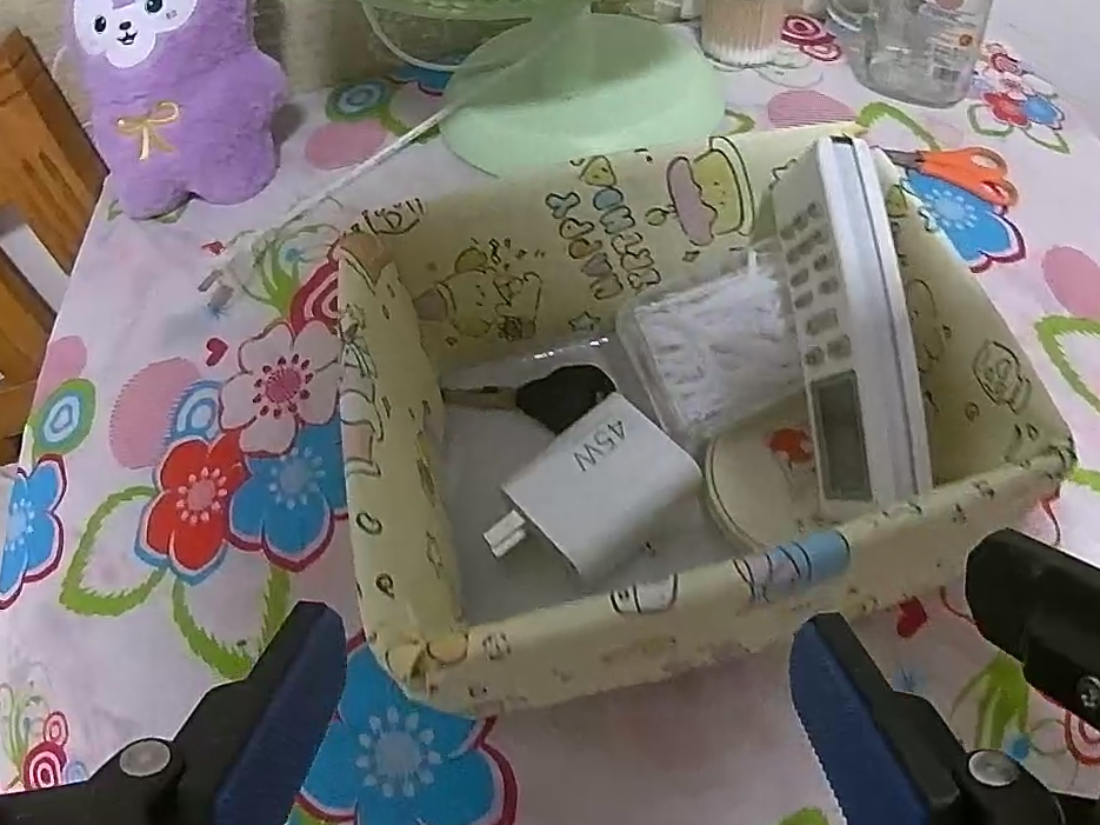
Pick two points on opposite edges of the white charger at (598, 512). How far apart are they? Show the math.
True size ≈ 4.6 cm
Edge pixels: (541, 453), (635, 549)
Size in the image = √((635 - 541)² + (549 - 453)²) = 134 px
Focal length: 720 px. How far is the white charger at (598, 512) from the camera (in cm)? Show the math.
Distance from the camera = focal length · true size / size in the image = 720 · 4.6 / 134 = 24.7 cm
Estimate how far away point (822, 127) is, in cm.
24.2
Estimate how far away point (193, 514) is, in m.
0.293
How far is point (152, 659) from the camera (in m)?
0.258
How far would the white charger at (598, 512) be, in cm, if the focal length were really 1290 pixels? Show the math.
Distance from the camera = focal length · true size / size in the image = 1290 · 4.6 / 134 = 44.3 cm
